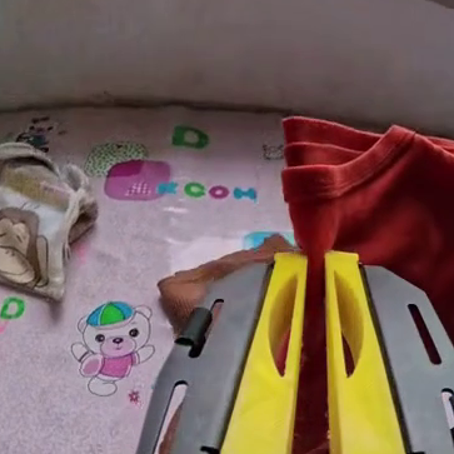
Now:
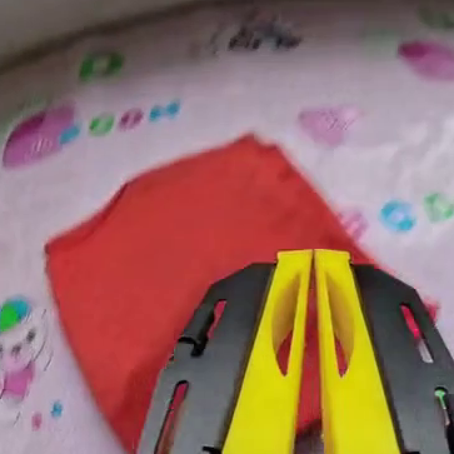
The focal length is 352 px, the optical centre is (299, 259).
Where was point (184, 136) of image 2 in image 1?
[262, 218]
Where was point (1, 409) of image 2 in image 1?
[97, 383]
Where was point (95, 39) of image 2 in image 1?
[183, 111]
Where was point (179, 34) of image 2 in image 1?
[254, 131]
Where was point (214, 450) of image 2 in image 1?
on the gripper
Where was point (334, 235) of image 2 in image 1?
hidden
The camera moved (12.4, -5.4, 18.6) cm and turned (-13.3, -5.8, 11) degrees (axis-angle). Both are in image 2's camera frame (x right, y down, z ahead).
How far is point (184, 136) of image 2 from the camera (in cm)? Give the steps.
Match in image 1: (262, 218)
Lens distortion: too large to triangulate
Depth by eye ≈ 45.5 cm
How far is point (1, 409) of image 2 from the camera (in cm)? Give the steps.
Match in image 1: (97, 383)
Lens distortion: too large to triangulate
Depth by eye ≈ 28.0 cm
